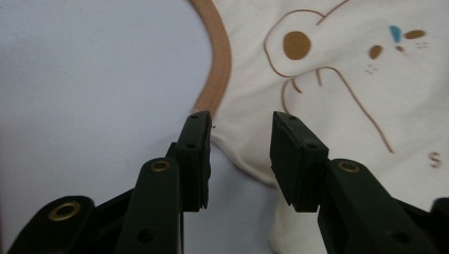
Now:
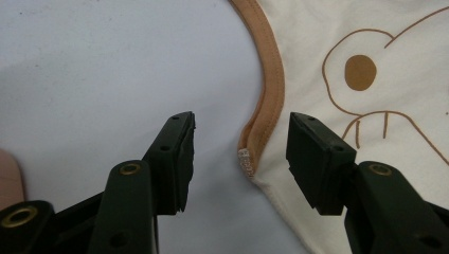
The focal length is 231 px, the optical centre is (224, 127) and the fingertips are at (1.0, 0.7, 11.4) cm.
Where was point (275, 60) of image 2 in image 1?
[223, 40]
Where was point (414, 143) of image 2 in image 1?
[341, 93]
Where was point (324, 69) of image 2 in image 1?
[265, 44]
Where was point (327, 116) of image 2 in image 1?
[270, 82]
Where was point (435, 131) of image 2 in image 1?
[358, 85]
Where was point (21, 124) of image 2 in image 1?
out of view
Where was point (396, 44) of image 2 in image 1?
[327, 22]
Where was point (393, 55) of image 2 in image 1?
[324, 31]
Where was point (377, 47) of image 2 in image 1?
[310, 24]
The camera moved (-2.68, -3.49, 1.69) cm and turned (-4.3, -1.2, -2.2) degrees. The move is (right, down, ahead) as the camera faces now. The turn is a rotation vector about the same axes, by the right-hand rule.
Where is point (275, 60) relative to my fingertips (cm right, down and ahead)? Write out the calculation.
Same point in image 1: (223, 40)
Lens distortion: small
Without the rotation = (223, 40) rotated by (4.3, 1.2, 2.2) degrees = (232, 20)
Disparity in x = 232 − 275 = -43 px
Pixels from centre = 232 − 224 = 8 px
Depth = (focal length × move right − pixels from centre × move ahead) ÷ disparity = (231 × (-2.68) − 8 × 1.69) ÷ (-43) = (-619.08 − 13.52) ÷ (-43) = -632.6 ÷ (-43) = 14.7 cm
Right of the camera = (x − centre x) × depth ÷ focal length = (275 − 224) × 14.7 ÷ 231 = 3.2 cm
Down from the camera = (y − centre y) × depth ÷ focal length = (60 − 127) × 14.7 ÷ 231 = -4.3 cm
Offset = (right, down, depth) − fingertips = (3.2, -4.3, 14.7) − (1.0, 0.7, 11.4) = (2.2, -5.0, 3.3) cm
Would the fingertips close on that exact spot? no
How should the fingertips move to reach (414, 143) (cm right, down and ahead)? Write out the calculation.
Same point in image 1: (341, 93)
Lens distortion: small
Without the rotation = (341, 93) rotated by (4.3, 1.2, 2.2) degrees = (350, 79)
Disparity in x = 350 − 414 = -64 px
Pixels from centre = 350 − 224 = 126 px
Depth = (focal length × move right − pixels from centre × move ahead) ÷ disparity = (231 × (-2.68) − 126 × 1.69) ÷ (-64) = (-619.08 − 212.94) ÷ (-64) = -832.02 ÷ (-64) = 13.0 cm
Right of the camera = (x − centre x) × depth ÷ focal length = (414 − 224) × 13.0 ÷ 231 = 10.7 cm
Down from the camera = (y − centre y) × depth ÷ focal length = (143 − 127) × 13.0 ÷ 231 = 0.9 cm
Offset = (right, down, depth) − fingertips = (10.7, 0.9, 13.0) − (1.0, 0.7, 11.4) = (9.7, 0.2, 1.6) cm
Would the fingertips close on that exact spot? no
